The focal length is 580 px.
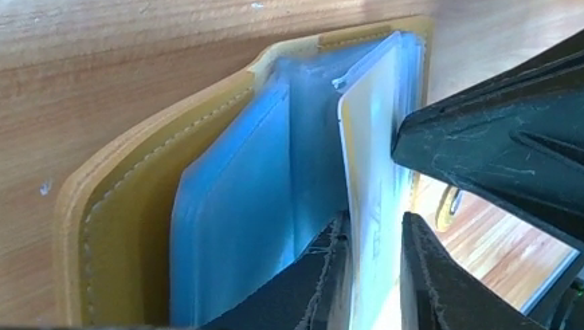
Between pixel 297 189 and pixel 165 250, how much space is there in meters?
0.037

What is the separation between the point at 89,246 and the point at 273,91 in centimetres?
5.2

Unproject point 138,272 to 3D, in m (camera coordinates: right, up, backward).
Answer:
(-0.029, -0.021, -0.120)

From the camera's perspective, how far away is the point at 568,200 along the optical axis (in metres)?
0.165

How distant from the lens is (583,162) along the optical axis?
15.2cm

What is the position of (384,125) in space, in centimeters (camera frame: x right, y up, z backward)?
(2.7, 1.1, -16.4)

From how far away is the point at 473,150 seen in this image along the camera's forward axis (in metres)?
0.164

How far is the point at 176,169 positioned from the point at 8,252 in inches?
1.33

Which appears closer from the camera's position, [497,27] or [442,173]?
[442,173]

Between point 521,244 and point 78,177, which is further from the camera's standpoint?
point 521,244

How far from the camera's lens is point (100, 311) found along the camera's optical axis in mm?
117

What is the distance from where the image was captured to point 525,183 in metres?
0.166

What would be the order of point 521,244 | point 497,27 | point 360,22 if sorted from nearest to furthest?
point 360,22, point 497,27, point 521,244

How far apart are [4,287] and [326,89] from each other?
78 mm

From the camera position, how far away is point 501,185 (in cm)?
16.9

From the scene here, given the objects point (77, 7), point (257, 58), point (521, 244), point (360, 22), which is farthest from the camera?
point (521, 244)

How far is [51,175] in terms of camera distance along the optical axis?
0.118m

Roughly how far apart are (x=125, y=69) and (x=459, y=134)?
0.091m

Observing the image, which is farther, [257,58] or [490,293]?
[257,58]

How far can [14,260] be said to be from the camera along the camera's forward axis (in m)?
0.119

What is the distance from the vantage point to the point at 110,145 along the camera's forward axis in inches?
4.89

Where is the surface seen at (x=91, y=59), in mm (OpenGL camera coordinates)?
(-37, 20, -116)
